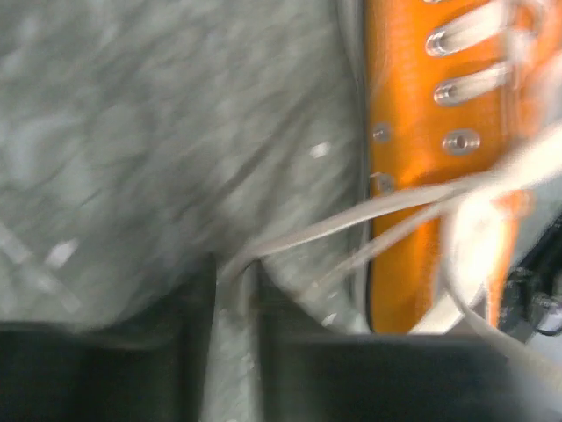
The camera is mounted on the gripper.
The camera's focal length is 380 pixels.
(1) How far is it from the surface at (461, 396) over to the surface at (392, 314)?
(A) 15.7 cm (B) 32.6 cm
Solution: (A) 15.7 cm
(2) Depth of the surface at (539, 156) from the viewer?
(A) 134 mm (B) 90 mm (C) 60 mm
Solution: (A) 134 mm
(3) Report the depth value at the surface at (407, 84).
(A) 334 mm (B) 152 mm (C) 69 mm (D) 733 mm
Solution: (B) 152 mm
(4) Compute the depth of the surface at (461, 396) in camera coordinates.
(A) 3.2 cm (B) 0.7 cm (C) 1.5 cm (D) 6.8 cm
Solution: (A) 3.2 cm
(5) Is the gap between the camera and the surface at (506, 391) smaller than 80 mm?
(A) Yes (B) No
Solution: (A) Yes
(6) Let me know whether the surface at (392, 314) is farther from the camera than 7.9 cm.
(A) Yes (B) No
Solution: (A) Yes
